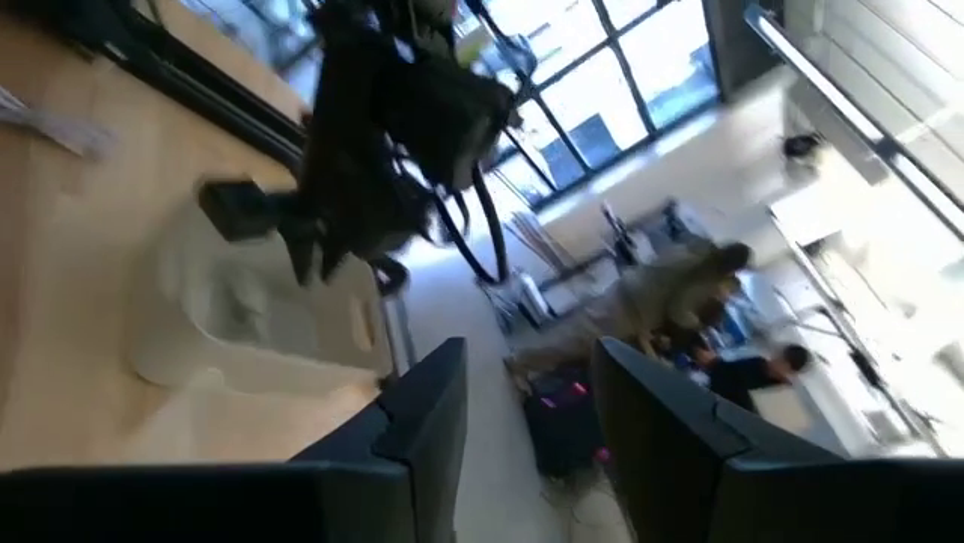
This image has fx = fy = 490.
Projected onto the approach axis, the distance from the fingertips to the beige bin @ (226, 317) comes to 0.286 m.
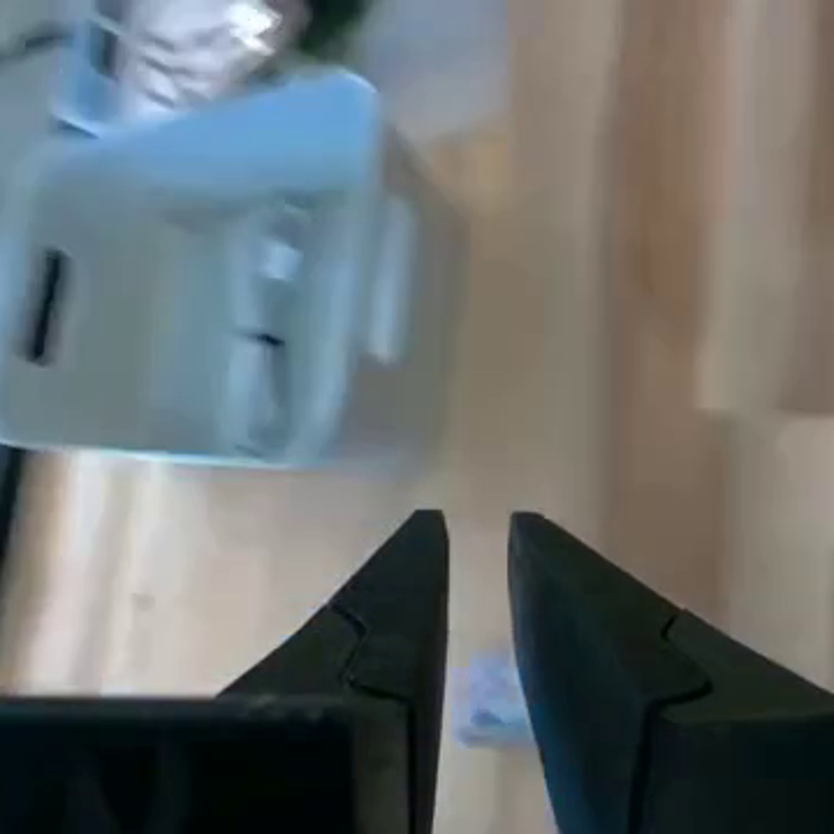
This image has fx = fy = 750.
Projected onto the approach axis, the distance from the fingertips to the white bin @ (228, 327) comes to 0.269 m.
